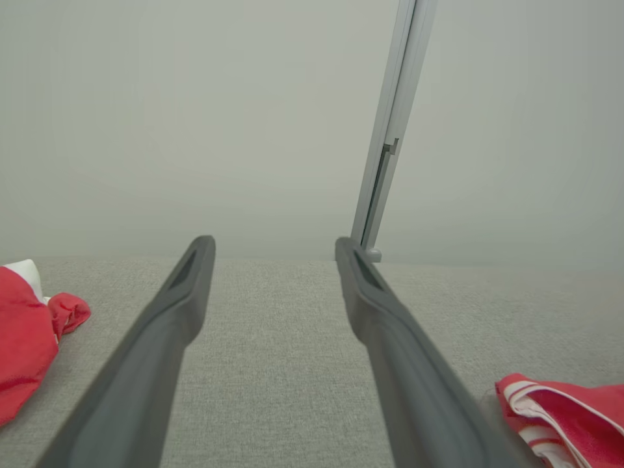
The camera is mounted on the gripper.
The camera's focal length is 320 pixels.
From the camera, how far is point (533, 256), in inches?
approx. 33.7 in

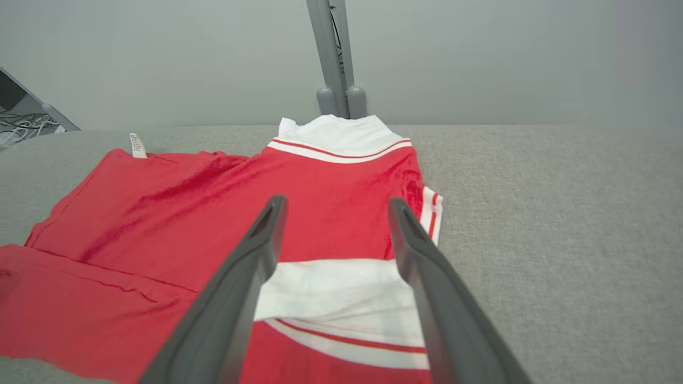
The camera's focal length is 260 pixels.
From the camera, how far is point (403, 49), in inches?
approx. 18.4 in

